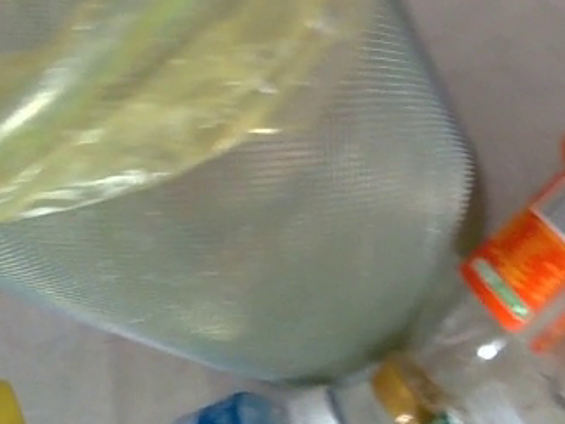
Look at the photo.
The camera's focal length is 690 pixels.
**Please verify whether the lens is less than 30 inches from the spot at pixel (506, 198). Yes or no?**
yes

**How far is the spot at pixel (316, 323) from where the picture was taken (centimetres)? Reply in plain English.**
The spot at pixel (316, 323) lies at roughly 33.4 centimetres from the camera.

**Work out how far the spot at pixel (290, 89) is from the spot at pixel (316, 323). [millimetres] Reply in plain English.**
The straight-line distance between the spot at pixel (290, 89) and the spot at pixel (316, 323) is 155 millimetres.

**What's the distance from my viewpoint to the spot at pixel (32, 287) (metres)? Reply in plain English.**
The distance from the camera to the spot at pixel (32, 287) is 0.261 metres.

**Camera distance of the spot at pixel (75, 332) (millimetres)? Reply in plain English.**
The range from the camera to the spot at pixel (75, 332) is 549 millimetres.

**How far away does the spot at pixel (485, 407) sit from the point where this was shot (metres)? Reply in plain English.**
The range from the camera to the spot at pixel (485, 407) is 0.312 metres.

